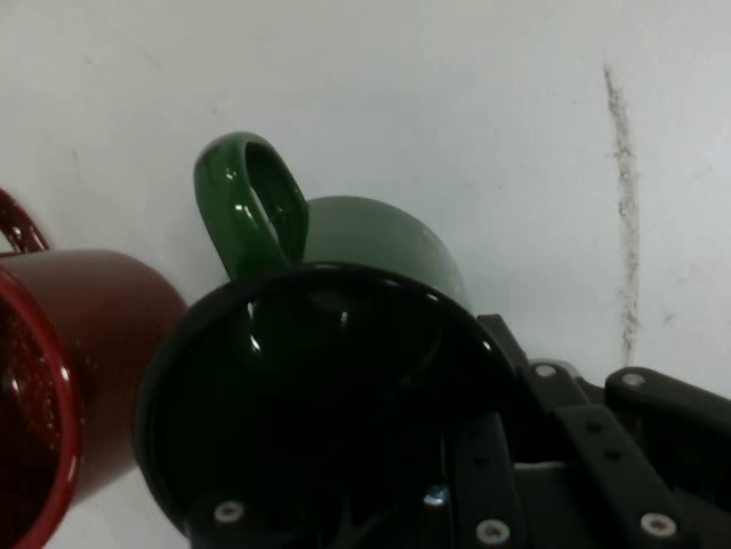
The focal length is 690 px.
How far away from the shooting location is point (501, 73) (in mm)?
241

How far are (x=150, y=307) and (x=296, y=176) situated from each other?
7.0 centimetres

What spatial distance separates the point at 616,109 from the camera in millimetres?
234

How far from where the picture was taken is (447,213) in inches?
9.75

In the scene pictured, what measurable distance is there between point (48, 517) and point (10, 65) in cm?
18.5

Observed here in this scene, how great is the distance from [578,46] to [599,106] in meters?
0.022

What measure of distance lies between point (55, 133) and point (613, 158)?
209 millimetres

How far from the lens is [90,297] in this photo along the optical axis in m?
0.211

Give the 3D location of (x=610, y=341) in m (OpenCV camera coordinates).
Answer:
(0.084, 0.023, 0.240)

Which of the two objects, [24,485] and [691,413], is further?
[24,485]

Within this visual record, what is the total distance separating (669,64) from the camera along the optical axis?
0.755 ft

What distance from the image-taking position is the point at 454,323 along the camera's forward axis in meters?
0.149

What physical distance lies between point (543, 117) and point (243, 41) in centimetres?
11.2

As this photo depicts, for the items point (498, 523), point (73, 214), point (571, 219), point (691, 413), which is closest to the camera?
point (498, 523)

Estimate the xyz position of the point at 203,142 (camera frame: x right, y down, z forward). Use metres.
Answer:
(-0.061, -0.049, 0.261)

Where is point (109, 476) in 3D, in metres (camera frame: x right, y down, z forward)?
(-0.076, 0.060, 0.207)

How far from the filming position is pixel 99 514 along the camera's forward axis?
28.2 cm

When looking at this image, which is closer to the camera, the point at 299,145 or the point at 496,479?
the point at 496,479

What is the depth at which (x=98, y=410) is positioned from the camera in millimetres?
192

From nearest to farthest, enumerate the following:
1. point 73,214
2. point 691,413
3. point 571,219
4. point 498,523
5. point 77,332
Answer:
1. point 498,523
2. point 691,413
3. point 77,332
4. point 571,219
5. point 73,214

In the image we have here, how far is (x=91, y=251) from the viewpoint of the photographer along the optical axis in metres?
0.254

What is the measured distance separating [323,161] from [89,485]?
0.433ft

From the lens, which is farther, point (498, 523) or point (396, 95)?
point (396, 95)
